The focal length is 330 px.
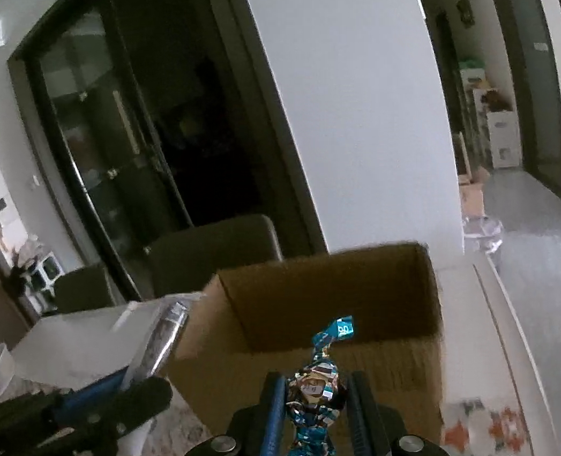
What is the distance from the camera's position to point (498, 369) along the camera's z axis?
276 millimetres

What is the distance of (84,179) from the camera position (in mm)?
1760

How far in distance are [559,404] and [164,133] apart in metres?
2.051

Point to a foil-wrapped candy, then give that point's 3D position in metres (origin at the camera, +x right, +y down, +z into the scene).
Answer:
(315,408), at (0.011, 0.059, 0.096)

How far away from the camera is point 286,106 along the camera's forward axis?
1.216 metres

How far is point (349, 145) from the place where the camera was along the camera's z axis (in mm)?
1221

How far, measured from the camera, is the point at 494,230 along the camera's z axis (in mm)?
1369

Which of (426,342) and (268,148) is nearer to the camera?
(426,342)

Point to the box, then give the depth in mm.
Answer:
(413, 373), 181 mm

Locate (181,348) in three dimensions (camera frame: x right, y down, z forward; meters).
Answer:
(-0.094, 0.108, 0.285)

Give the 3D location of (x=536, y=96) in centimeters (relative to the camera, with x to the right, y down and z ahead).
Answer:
(215.4, -130.9, 210.6)

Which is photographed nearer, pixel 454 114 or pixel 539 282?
pixel 539 282

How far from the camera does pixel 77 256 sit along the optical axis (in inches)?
74.30

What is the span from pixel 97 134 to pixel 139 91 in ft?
1.248

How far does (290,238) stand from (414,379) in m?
1.466

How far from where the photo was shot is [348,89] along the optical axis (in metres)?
1.131

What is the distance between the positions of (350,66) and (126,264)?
5.664 ft

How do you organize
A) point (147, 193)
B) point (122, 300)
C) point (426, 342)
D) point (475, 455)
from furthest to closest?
point (122, 300), point (147, 193), point (475, 455), point (426, 342)

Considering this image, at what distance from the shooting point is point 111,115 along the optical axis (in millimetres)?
1542
